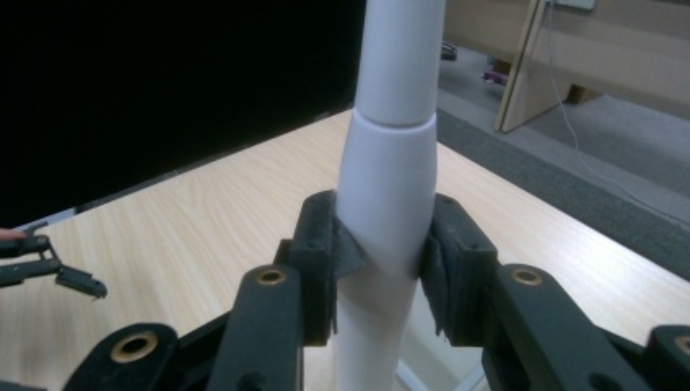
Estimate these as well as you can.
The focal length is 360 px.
(1) distance from camera to the point at (113, 305)?
Solution: Roughly 0.35 meters
(2) How far is the point at (441, 93) from me, looking through this camera?
Solution: Roughly 2.13 meters
(3) I want to know how far the point at (585, 186) is from the camera.
Solution: Roughly 1.50 meters
(4) camera distance: the point at (498, 79) less than the point at (615, 272)?
Solution: No
(5) How far back from the lens is the point at (324, 300)?
Solution: Roughly 0.07 meters
